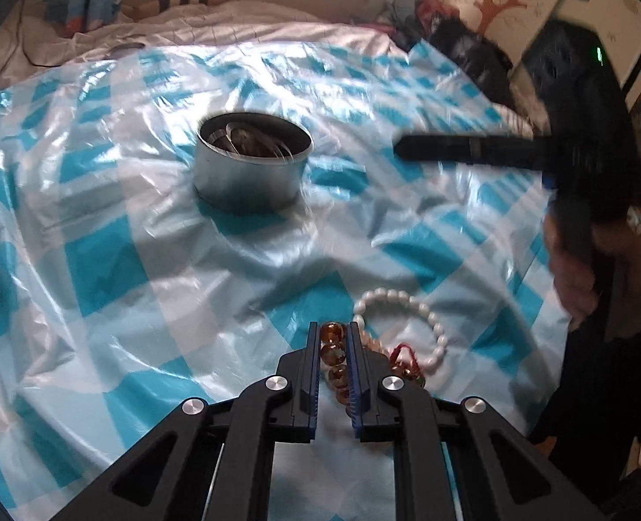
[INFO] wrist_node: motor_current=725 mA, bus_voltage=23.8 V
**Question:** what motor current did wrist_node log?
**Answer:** 725 mA

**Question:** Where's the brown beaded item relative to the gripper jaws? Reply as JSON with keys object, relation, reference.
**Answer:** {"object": "brown beaded item", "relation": "between", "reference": "gripper jaws"}

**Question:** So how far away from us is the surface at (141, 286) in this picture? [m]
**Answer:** 0.138 meters

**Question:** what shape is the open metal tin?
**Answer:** The tin is a short, round cylinder.

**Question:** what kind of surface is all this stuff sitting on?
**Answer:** It's a shiny, wrinkled plastic sheet with a blue and white check pattern.

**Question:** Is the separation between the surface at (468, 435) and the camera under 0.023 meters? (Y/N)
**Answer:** N

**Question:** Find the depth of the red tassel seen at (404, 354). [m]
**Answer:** 0.166 meters

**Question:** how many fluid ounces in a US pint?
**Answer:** 16 fluid ounces

